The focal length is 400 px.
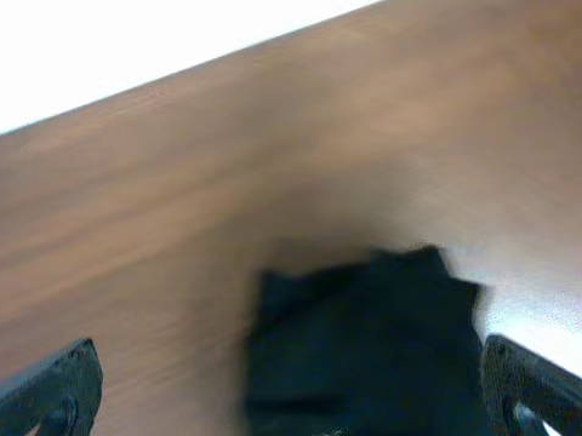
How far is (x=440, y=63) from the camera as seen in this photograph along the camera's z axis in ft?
1.30

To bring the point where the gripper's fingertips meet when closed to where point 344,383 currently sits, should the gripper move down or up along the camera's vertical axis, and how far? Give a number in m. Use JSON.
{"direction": "down", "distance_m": 0.086}

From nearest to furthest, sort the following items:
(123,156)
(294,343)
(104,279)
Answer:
1. (294,343)
2. (104,279)
3. (123,156)

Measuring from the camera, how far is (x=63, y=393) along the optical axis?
8.0 cm

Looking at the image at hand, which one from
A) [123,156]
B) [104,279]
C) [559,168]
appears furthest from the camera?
[559,168]

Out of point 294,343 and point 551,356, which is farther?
point 551,356

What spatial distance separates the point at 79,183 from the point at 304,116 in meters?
0.21

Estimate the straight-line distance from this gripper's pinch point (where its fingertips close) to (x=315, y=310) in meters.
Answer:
0.21

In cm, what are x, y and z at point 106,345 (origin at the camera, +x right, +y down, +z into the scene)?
(-14.5, 10.1, 30.8)

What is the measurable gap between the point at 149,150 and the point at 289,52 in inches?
6.38

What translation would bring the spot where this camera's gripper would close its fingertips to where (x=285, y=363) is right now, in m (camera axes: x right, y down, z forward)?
(-0.004, 0.071, 0.187)

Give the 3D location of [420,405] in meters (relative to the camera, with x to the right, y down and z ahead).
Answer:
(0.095, 0.138, 0.287)

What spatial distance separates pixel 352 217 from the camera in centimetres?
35.1

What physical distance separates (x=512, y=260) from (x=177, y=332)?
11.87 inches

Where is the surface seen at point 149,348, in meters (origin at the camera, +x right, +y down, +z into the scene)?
(-0.112, 0.103, 0.311)

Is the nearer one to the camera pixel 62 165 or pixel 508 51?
pixel 62 165

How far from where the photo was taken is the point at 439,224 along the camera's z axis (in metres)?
0.36

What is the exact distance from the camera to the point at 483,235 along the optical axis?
1.182ft

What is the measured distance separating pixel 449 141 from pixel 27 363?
0.41m

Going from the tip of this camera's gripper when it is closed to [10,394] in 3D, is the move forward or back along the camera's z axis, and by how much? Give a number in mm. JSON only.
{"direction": "back", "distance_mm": 28}

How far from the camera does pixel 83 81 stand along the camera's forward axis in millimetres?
325

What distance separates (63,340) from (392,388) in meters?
0.25

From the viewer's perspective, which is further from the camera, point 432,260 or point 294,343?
point 432,260

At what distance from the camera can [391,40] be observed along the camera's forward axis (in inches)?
15.53

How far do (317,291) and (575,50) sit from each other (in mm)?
382

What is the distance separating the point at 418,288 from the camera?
318mm

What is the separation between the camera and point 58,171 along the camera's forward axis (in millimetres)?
334
